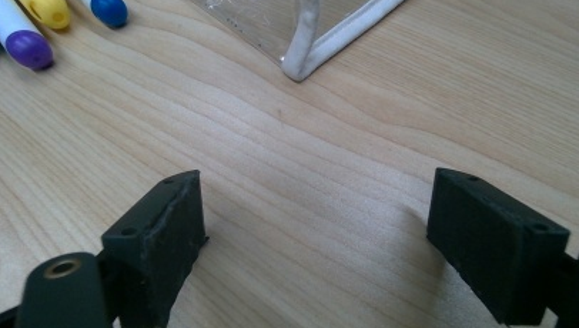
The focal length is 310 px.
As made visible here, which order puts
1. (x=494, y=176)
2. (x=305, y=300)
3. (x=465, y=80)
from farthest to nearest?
1. (x=465, y=80)
2. (x=494, y=176)
3. (x=305, y=300)

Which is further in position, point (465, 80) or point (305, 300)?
point (465, 80)

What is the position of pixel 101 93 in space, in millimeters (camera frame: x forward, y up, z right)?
(134, 31, -81)

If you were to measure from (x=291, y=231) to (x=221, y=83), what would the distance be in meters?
0.073

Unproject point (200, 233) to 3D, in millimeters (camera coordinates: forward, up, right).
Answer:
(96, -22, -28)

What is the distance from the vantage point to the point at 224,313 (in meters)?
0.092

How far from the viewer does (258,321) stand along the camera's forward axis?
9.1cm

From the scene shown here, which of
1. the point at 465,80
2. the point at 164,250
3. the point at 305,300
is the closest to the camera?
the point at 164,250

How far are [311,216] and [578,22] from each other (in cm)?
17.3

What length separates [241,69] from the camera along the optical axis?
0.461 ft

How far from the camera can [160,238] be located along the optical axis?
0.063m

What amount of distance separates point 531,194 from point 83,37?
20.6cm

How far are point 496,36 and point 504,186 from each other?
0.085m

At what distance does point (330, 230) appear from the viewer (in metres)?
0.104

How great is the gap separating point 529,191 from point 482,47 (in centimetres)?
7.5

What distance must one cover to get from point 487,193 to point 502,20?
0.438 feet

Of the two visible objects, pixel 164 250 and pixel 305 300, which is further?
pixel 305 300

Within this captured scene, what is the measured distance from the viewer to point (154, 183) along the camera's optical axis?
0.113m

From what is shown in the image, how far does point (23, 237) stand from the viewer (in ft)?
0.338

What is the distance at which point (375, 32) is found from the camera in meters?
0.153

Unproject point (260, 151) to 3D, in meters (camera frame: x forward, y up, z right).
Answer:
(0.119, 0.005, -0.011)

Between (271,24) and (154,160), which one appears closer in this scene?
(154,160)

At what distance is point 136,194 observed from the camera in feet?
0.363
